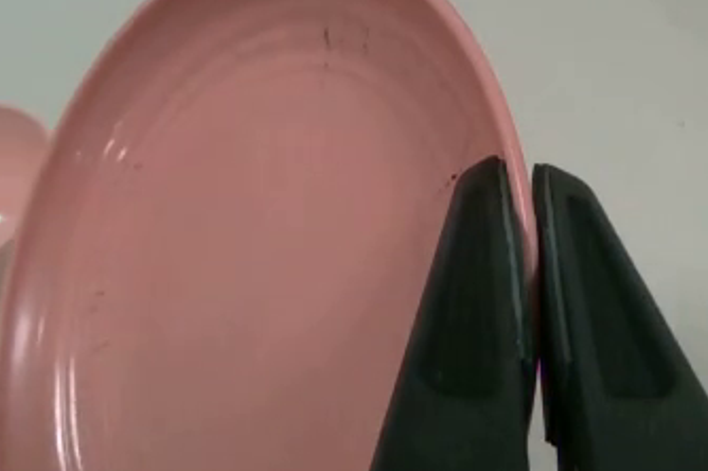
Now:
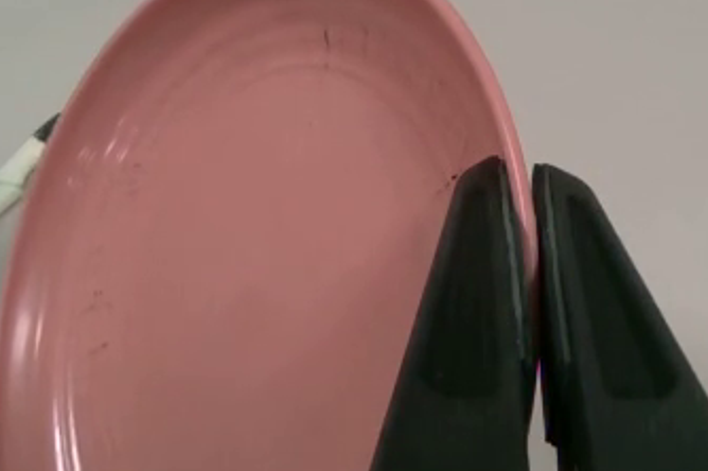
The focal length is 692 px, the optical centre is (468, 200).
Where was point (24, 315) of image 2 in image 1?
moved
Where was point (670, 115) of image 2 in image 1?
[571, 88]
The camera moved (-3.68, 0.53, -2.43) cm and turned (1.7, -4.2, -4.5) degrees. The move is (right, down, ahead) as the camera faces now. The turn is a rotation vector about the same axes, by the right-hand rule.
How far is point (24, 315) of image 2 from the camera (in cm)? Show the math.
Match in image 1: it moved, so can't triangulate
Depth ≈ 19.8 cm
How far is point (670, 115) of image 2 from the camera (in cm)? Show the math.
Match in image 1: (571, 88)
Lens distortion: small
Without the rotation = (571, 88) rotated by (-1.7, 4.2, 4.5) degrees = (631, 118)
Disparity in x = 631 - 670 = -39 px
Pixels from centre = 631 - 468 = 163 px
Depth = (focal length · move right - pixels from centre · move ahead) / disparity = (692 · (-3.68) - 163 · (-2.43)) / (-39) = (-2546.56 - (-396.09)) / (-39) = -2150.47 / (-39) = 55.1 cm
